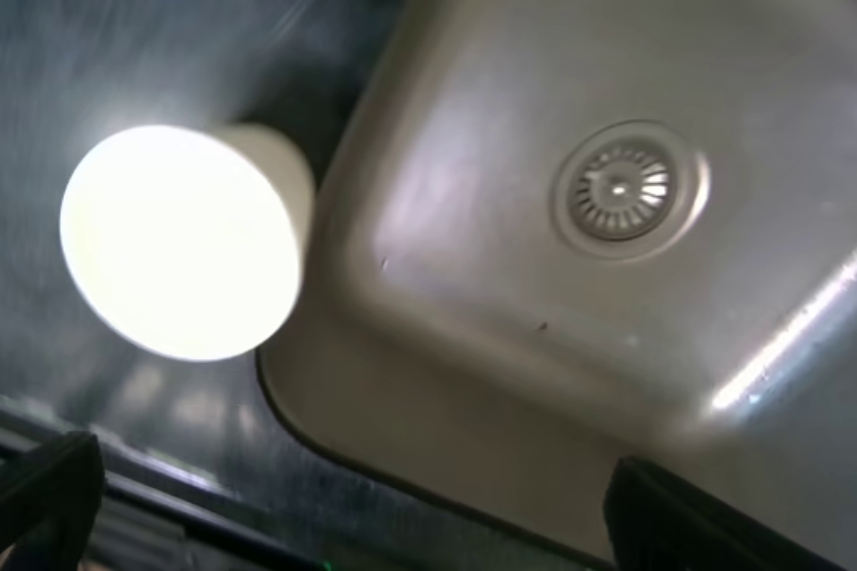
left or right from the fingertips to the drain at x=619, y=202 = right
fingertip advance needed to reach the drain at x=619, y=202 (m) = 0.157
